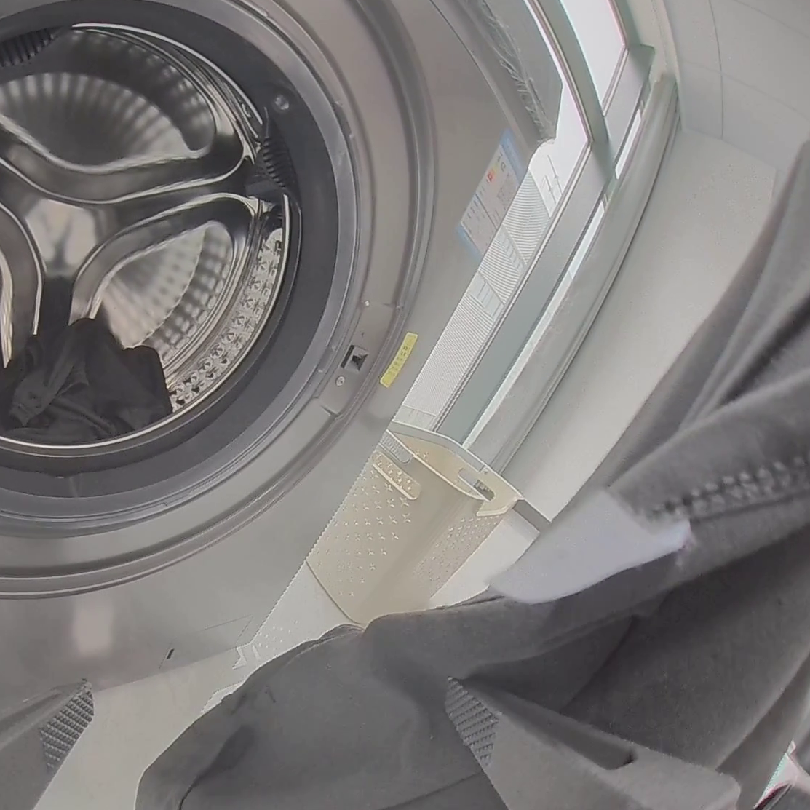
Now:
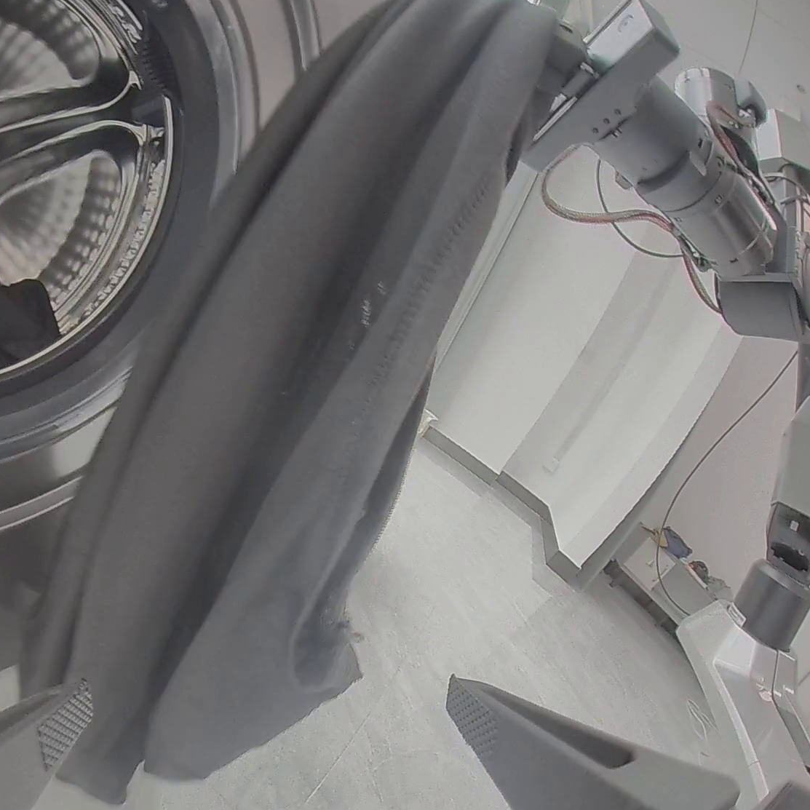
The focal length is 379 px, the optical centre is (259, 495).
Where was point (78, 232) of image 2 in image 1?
[190, 294]
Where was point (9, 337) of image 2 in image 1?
[123, 403]
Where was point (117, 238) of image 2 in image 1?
[226, 304]
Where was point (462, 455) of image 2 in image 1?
[544, 524]
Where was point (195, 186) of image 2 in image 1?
[312, 285]
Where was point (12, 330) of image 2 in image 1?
[127, 396]
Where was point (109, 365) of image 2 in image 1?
[221, 452]
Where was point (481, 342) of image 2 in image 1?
[574, 404]
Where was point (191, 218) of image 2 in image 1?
[307, 316]
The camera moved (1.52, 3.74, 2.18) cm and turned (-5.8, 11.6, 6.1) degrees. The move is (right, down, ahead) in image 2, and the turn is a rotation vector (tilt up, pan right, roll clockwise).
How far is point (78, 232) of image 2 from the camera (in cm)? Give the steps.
Same point in image 1: (190, 294)
Lens distortion: too large to triangulate
Depth by eye ≈ 41.4 cm
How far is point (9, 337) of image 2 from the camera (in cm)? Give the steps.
Same point in image 1: (123, 403)
Lens distortion: too large to triangulate
Depth by eye ≈ 29.9 cm
